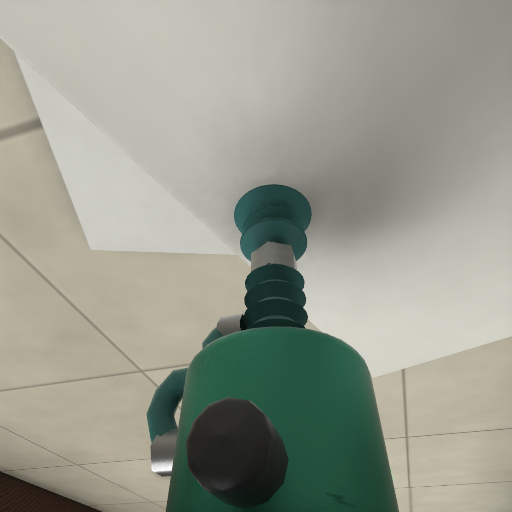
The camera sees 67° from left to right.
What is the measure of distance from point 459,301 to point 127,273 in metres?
0.395

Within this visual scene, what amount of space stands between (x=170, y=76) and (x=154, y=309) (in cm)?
46.0

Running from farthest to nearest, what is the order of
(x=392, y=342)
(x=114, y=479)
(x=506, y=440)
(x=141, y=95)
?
(x=114, y=479) > (x=506, y=440) > (x=392, y=342) > (x=141, y=95)

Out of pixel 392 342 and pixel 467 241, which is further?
pixel 392 342

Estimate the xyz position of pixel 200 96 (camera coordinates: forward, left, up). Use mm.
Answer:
(97, 14, 40)

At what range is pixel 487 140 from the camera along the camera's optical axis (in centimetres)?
10.5

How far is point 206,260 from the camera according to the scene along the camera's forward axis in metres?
0.452

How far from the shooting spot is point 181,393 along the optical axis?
0.090 metres

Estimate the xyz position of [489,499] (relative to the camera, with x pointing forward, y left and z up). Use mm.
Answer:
(1218, -735, -767)

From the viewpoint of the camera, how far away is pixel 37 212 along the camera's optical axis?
404 millimetres

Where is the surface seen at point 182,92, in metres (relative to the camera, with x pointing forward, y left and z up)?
(0.096, 0.018, 0.041)

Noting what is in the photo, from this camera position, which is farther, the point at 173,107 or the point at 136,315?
the point at 136,315

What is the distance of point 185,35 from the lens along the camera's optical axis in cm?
8.7

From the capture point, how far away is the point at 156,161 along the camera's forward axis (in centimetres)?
11.0

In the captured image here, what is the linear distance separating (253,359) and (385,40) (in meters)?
0.076

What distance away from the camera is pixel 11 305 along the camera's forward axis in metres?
0.522

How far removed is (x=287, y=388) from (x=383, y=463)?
0.066ft

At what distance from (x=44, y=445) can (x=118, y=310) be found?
2.071 feet

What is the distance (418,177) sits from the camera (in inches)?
4.48

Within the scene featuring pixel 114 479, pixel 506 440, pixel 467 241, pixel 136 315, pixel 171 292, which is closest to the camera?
pixel 467 241

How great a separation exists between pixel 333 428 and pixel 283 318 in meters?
0.031

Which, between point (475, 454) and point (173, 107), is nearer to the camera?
point (173, 107)

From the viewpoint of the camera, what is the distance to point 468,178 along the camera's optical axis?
114 mm
